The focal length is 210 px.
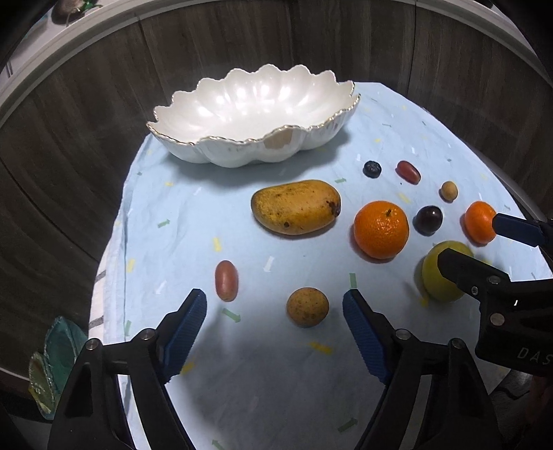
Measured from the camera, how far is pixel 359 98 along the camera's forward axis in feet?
0.620

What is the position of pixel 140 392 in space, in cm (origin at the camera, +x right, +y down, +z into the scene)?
(-4.0, 4.7, 4.1)

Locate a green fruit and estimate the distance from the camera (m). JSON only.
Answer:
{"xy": [436, 277], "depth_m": 0.118}

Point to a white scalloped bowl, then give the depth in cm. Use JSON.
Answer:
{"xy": [252, 104], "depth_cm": 32.1}

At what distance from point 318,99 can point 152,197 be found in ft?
0.926

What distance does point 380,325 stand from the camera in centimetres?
7.5

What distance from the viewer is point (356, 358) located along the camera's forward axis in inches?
4.71

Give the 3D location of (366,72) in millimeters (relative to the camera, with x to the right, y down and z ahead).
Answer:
(247, -438, 406)

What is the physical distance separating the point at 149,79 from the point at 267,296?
0.485 m

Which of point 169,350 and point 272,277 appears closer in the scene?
point 169,350

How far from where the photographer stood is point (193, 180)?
23.2cm

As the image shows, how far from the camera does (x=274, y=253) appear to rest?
173mm

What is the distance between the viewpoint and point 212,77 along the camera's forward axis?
40.7 centimetres

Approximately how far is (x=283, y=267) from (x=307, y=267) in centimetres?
1.8

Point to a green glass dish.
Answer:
(52,367)

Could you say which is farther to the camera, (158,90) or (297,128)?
(158,90)

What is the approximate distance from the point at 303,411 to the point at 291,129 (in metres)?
0.207

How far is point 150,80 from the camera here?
0.306 m

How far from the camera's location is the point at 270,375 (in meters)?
0.120

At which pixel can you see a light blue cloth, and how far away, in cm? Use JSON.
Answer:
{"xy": [194, 215], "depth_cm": 20.3}

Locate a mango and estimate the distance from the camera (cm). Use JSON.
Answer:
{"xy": [296, 207], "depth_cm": 15.9}

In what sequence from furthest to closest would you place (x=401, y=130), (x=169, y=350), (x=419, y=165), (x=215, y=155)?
(x=401, y=130)
(x=419, y=165)
(x=215, y=155)
(x=169, y=350)
